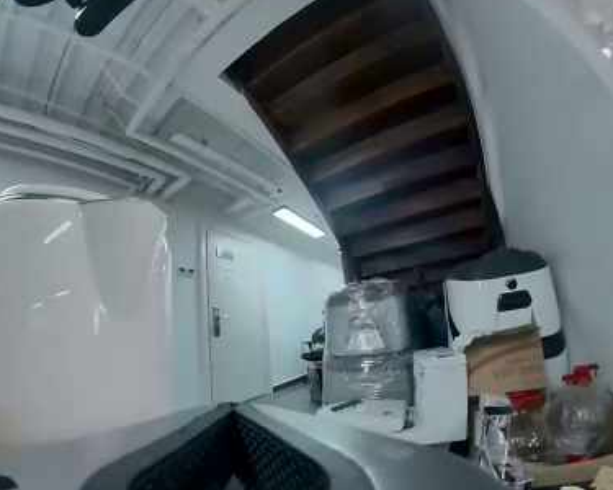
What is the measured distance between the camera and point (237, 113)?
1.734 meters

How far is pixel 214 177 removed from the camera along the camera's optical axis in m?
2.489

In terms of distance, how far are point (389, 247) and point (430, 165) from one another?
0.793 metres

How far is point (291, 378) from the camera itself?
11.675 feet

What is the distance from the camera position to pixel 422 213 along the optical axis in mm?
2052

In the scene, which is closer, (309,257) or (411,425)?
(411,425)

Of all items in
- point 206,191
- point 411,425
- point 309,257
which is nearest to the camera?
point 411,425

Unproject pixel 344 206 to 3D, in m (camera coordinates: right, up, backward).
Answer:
(0.314, 0.319, -2.135)

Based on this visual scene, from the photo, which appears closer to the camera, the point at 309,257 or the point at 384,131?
the point at 384,131

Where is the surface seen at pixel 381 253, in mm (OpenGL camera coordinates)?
(736, -77, -2491)

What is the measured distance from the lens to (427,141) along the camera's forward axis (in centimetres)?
171.1

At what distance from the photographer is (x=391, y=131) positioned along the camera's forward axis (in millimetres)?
1759

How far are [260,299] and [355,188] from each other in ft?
6.642

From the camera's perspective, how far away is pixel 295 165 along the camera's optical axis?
190.6cm

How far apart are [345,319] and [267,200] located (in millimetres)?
1874

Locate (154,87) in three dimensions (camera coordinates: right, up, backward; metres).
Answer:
(-0.868, 1.046, -1.263)

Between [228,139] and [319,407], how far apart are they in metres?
3.025

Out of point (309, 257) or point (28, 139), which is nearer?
point (28, 139)

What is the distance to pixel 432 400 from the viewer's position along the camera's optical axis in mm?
862

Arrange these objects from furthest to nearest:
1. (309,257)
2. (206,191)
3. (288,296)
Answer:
1. (309,257)
2. (288,296)
3. (206,191)

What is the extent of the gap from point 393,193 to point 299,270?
106.70 inches

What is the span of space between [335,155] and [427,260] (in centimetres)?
124.4

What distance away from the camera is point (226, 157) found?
210.1cm
